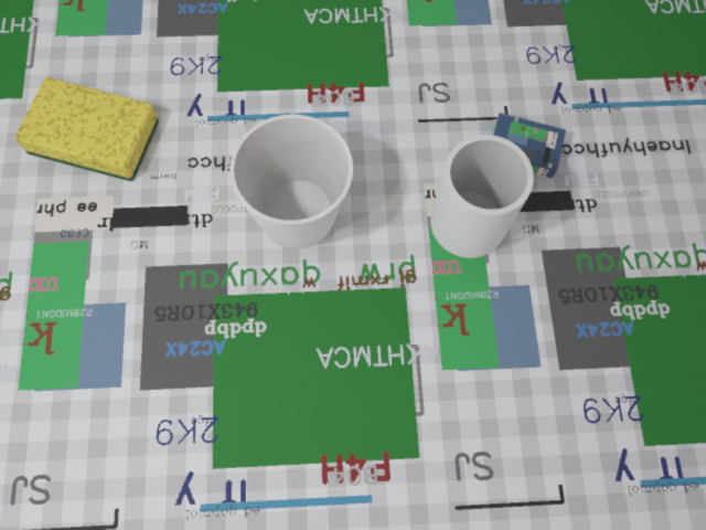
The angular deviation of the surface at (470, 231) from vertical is 1 deg.
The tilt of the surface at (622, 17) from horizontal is 0 deg.
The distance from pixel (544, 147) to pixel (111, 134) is 358 mm.
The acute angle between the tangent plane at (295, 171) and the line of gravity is 10 deg.
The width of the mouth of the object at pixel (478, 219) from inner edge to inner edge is 56 mm.
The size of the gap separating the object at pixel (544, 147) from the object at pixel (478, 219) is 29 mm.
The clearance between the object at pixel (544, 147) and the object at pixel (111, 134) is 284 mm.
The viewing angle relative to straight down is 20 deg.
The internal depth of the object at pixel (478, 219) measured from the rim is 84 mm.
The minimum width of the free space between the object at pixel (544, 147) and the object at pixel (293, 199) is 132 mm.
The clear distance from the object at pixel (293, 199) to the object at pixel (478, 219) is 66 mm.
